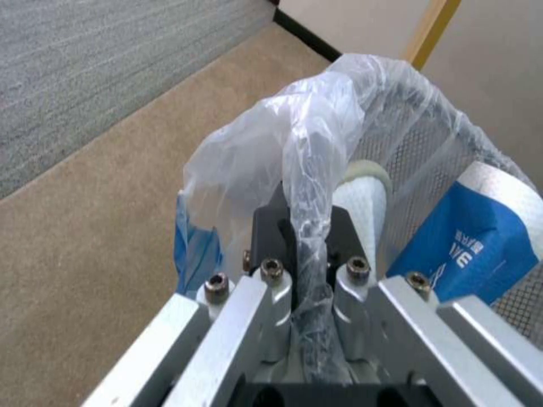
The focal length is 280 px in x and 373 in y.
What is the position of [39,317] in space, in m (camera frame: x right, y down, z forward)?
(-0.349, 0.128, 0.412)

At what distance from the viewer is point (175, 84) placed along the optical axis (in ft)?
2.72

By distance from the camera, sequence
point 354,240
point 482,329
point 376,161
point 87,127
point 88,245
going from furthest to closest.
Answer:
point 87,127
point 88,245
point 376,161
point 354,240
point 482,329

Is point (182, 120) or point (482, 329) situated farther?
point (182, 120)

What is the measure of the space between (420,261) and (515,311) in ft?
0.23

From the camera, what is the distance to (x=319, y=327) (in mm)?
100

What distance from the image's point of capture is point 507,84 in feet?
3.54

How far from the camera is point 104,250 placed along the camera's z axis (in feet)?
1.64

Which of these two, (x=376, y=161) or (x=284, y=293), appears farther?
(x=376, y=161)

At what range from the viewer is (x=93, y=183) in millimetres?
561

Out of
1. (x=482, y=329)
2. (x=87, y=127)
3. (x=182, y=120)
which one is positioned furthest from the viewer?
(x=182, y=120)

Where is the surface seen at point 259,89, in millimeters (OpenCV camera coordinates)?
(-43, -302, 971)

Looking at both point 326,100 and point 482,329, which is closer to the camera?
point 482,329

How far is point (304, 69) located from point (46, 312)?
105.6 cm

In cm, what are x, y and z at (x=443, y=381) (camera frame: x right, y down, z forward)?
(3.7, 2.9, 6.0)

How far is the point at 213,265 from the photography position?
18.8 cm

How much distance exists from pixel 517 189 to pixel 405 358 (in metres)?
0.15

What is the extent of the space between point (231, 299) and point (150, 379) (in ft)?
0.08

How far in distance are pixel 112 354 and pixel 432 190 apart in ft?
1.51

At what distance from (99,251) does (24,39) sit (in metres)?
0.56

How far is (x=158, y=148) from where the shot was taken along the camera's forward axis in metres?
0.67

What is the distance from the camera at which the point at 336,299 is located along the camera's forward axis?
97 mm

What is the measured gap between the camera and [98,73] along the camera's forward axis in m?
0.74
